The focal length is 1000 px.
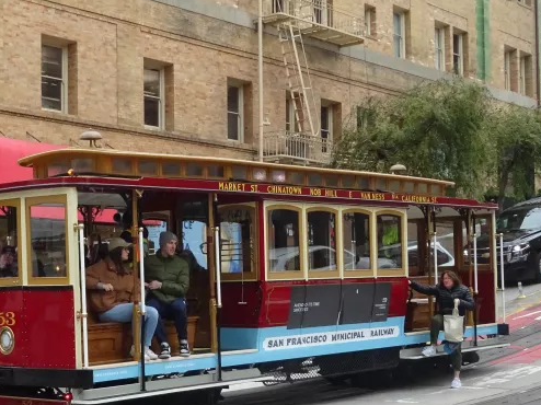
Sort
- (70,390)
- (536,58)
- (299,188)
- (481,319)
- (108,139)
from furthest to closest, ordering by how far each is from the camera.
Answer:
(536,58)
(108,139)
(481,319)
(299,188)
(70,390)

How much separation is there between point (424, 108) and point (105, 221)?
57.3 feet

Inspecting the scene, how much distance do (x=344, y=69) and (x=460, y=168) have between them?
593cm

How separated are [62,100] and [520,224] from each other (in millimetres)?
11776

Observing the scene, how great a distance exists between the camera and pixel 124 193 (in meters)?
11.2

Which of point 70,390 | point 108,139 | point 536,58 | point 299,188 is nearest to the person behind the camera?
point 70,390

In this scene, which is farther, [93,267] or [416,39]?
[416,39]

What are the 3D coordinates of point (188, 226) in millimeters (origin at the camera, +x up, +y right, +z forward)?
(-296, -1029, 12557)

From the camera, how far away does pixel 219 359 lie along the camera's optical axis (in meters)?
11.9

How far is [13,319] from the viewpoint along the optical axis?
426 inches

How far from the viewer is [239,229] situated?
1266 centimetres

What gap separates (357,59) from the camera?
106 ft

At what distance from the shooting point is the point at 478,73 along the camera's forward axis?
127ft

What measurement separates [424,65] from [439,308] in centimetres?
2136

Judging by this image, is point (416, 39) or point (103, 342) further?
point (416, 39)

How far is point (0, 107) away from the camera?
2141 centimetres

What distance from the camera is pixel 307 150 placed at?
95.8 ft

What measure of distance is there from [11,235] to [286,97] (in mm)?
19260

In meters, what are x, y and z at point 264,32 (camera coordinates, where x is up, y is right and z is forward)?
(4.83, -0.19, 28.81)

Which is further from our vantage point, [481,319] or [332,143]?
[332,143]

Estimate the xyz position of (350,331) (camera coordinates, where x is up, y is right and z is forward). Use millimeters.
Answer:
(-1794, 1116, 13968)

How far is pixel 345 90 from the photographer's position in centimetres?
3194

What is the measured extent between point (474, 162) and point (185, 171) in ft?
57.3
